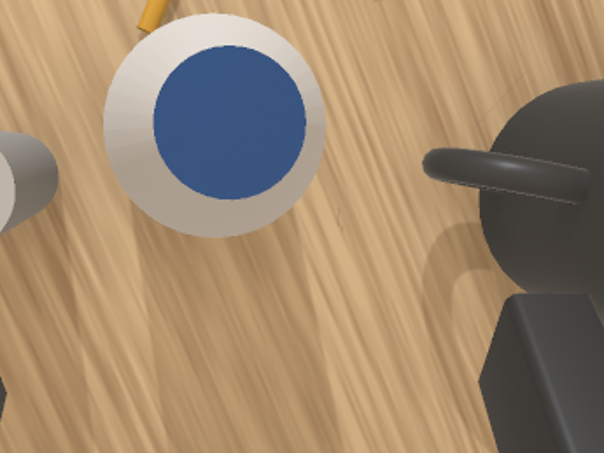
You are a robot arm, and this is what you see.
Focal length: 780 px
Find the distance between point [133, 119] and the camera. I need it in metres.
0.170 metres
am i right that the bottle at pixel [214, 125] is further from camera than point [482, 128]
no
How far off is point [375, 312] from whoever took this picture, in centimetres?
28.6 centimetres
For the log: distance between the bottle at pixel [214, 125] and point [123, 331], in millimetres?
140 millimetres
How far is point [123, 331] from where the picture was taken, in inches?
10.6 inches
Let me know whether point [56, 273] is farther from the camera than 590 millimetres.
no
